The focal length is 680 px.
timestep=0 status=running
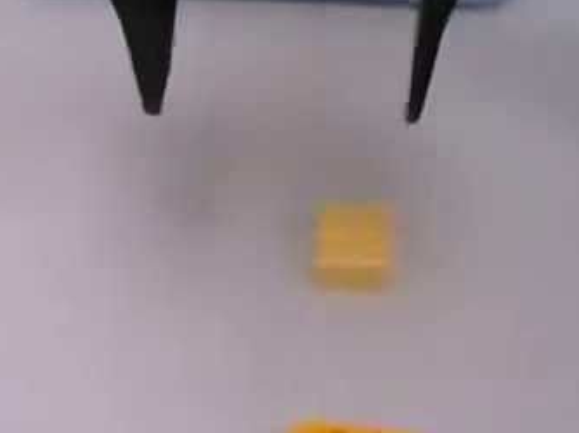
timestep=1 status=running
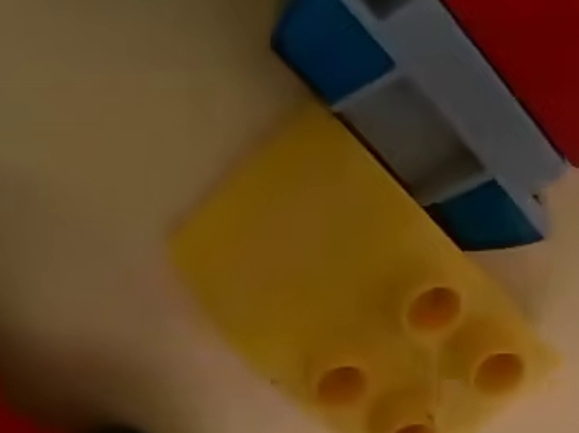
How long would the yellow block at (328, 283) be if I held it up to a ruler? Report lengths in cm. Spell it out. five centimetres
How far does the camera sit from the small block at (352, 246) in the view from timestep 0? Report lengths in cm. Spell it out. thirty centimetres
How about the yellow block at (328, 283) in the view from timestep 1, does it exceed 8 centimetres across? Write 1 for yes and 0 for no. 0
